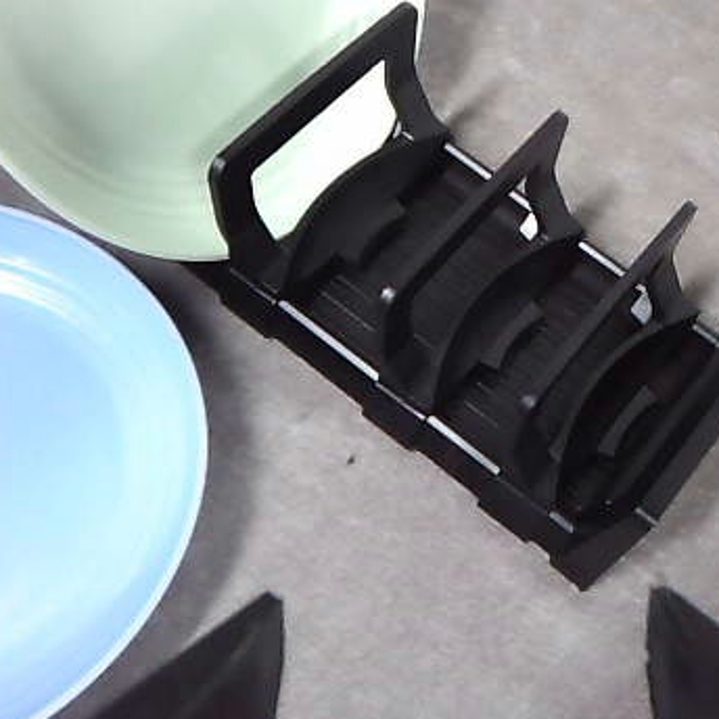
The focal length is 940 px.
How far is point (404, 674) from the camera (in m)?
0.32
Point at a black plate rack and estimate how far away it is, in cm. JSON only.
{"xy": [557, 373], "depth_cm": 29.1}
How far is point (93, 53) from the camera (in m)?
0.32
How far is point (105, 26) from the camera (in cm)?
31.7
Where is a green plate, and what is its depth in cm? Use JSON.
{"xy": [109, 34], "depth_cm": 31.9}
